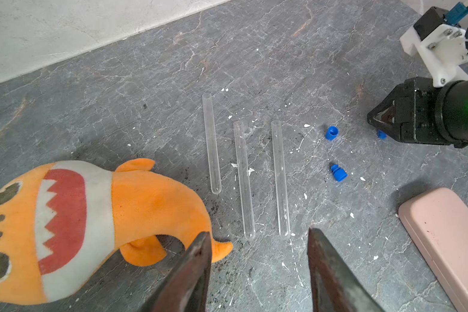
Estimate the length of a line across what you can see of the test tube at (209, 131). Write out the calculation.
Actual span ~ 16.1 cm
Edges: (206, 92), (216, 194)
Span in pixels = sqrt((216 - 206)**2 + (194 - 92)**2) = 102 px
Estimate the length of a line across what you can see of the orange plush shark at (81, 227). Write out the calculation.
Actual span ~ 10.8 cm
Edges: (56, 162), (97, 269)
Span in pixels = sqrt((97 - 56)**2 + (269 - 162)**2) = 115 px
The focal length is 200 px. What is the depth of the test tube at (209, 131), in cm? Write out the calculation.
Distance = focal length * actual span / span in pixels = 200 * 16.1 / 102 = 31.6 cm
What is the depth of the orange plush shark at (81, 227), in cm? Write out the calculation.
Distance = focal length * actual span / span in pixels = 200 * 10.8 / 115 = 18.8 cm
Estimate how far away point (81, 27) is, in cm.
37.8
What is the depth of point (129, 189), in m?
0.207
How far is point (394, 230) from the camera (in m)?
0.253
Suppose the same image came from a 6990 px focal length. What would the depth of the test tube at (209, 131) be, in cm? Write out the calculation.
Distance = focal length * actual span / span in pixels = 6990 * 16.1 / 102 = 1103.3 cm
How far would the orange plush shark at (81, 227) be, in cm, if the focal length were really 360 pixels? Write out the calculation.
Distance = focal length * actual span / span in pixels = 360 * 10.8 / 115 = 33.8 cm
